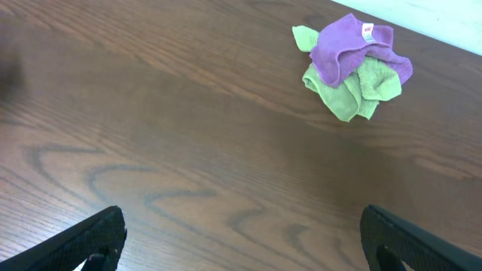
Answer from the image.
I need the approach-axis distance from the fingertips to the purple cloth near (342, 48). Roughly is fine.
Approx. 39 centimeters.
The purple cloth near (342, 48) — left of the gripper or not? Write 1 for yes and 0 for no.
0
